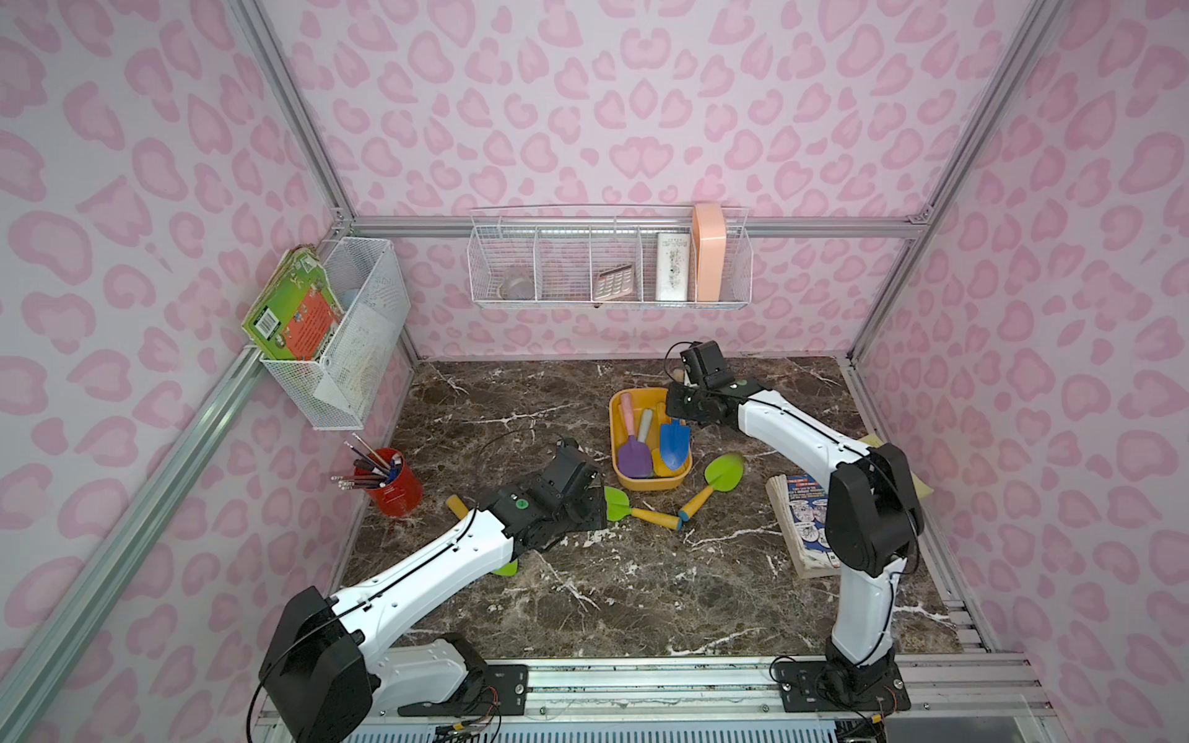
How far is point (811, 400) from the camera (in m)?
1.139
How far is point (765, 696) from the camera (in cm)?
74.4
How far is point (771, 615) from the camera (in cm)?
82.6
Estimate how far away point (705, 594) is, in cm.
84.9
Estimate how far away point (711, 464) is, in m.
1.013
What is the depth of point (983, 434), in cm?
86.4
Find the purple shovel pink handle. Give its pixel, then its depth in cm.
(635, 459), 101.6 cm
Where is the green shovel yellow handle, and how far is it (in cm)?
(723, 472), 101.3 cm
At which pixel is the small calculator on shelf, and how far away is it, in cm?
(617, 281), 96.0 cm
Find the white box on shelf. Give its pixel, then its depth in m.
(672, 249), 0.936 m
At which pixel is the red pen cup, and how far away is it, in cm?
(396, 488), 88.5 cm
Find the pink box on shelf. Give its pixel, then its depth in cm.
(711, 230), 82.8 cm
